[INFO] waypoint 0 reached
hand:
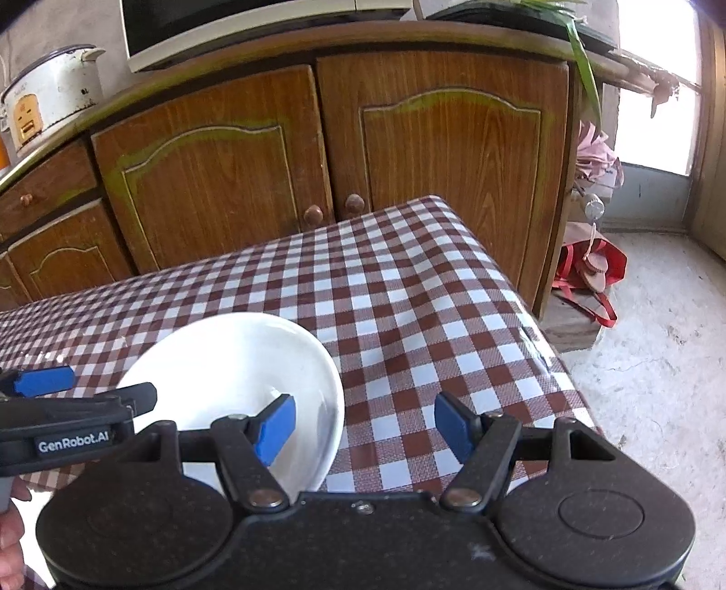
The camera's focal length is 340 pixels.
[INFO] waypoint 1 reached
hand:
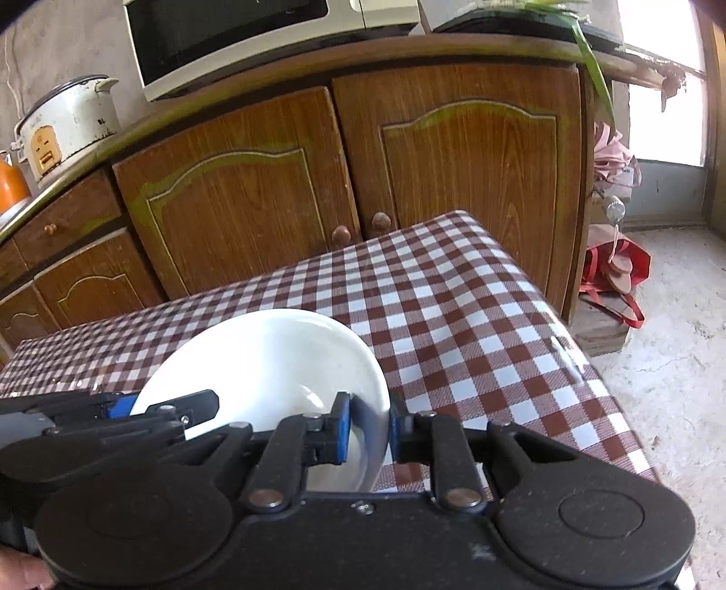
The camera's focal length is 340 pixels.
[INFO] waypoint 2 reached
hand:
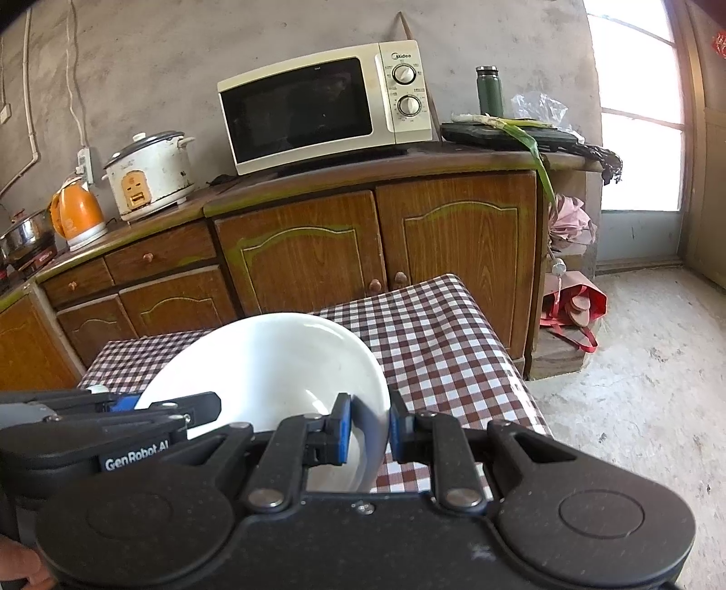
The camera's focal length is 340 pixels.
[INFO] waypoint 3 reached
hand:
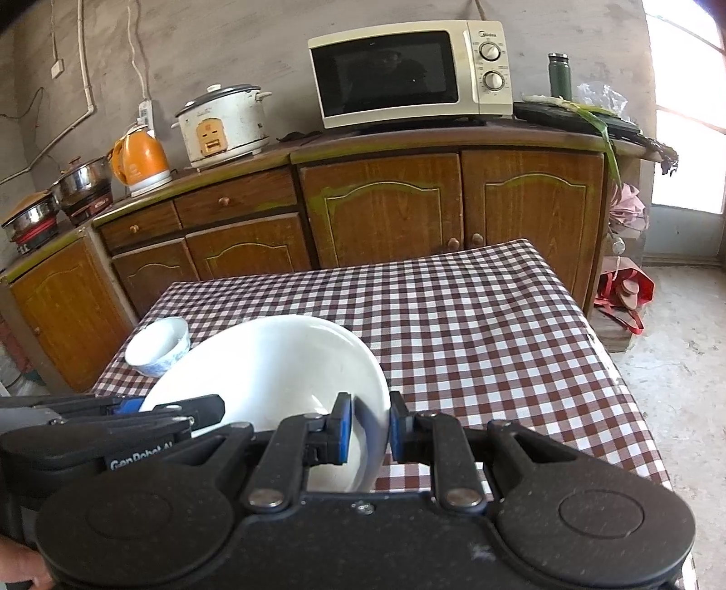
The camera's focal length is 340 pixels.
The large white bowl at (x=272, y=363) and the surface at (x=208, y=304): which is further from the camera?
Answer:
the surface at (x=208, y=304)
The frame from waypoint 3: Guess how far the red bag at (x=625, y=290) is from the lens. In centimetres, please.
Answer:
90cm
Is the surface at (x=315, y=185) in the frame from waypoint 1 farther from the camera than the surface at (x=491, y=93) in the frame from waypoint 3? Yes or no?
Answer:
no
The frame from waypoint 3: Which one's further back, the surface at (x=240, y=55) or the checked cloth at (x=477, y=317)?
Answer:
the surface at (x=240, y=55)
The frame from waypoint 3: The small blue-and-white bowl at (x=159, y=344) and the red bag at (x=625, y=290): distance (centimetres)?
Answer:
133cm
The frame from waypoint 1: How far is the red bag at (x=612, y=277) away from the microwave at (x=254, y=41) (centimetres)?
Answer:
92cm
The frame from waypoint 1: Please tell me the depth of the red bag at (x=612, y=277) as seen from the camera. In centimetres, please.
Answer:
69cm
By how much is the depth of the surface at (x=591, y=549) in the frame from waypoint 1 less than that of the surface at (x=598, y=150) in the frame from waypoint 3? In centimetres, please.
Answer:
53cm
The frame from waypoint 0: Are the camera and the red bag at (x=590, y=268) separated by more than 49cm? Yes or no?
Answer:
yes
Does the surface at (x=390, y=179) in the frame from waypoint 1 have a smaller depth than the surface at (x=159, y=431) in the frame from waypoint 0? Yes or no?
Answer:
no
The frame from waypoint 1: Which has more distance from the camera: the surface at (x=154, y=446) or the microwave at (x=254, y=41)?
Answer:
the microwave at (x=254, y=41)
